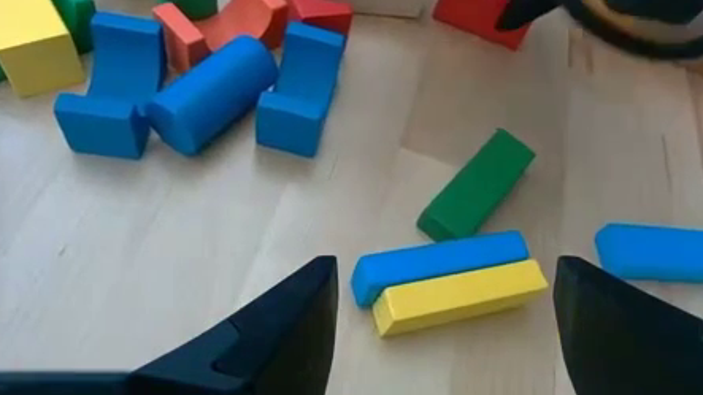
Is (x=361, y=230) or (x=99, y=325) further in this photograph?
(x=361, y=230)

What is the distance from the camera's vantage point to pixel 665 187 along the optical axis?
0.292 metres

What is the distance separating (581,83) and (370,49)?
14.2 cm

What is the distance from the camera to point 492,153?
10.28 inches

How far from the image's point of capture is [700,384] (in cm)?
5.8

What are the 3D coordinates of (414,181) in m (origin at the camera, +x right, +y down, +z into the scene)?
(0.033, -0.008, 0.261)

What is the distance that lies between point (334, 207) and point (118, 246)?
0.093m

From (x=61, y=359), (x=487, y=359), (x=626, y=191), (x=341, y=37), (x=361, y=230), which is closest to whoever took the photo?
(x=61, y=359)

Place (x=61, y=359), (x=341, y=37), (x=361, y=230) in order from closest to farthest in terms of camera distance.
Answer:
(x=61, y=359)
(x=361, y=230)
(x=341, y=37)

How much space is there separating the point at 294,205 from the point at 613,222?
172mm

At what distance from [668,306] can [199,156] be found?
21.1 centimetres

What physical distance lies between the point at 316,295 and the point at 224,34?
0.222 meters

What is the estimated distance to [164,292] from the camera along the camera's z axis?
21.1 cm

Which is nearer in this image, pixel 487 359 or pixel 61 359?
pixel 61 359

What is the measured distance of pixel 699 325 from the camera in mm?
69

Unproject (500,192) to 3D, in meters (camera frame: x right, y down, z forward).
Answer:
(0.074, -0.002, 0.249)

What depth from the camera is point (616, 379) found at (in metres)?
0.077

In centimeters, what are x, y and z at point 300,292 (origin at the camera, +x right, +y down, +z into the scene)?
(-0.8, 1.6, 8.5)

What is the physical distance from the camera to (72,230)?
0.217 m

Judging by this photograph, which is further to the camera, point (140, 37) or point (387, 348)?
point (140, 37)

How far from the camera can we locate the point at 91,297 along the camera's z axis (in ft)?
0.672

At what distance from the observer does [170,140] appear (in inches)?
9.37

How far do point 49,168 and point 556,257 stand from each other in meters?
0.239
